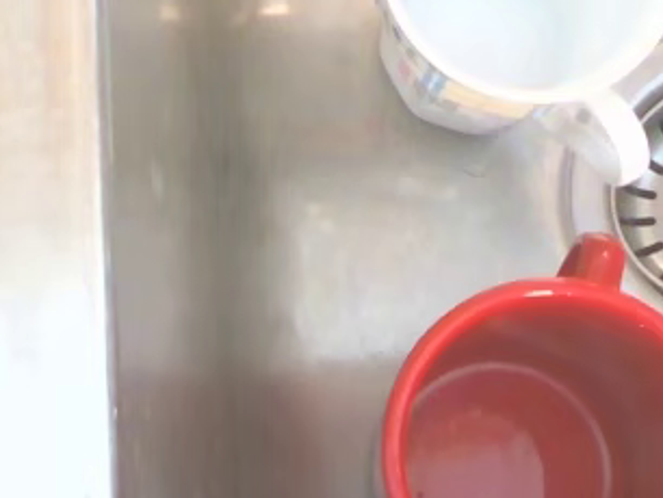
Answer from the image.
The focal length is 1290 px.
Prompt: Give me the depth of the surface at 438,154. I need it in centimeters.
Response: 43.2 centimeters

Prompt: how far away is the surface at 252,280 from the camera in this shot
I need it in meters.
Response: 0.422 meters

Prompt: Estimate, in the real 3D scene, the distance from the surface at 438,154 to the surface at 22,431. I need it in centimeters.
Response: 23.7 centimeters

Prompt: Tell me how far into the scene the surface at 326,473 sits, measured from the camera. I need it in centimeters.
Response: 41.4 centimeters

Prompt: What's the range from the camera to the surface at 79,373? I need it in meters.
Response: 0.224 meters

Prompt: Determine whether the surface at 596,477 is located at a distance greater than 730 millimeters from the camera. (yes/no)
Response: no

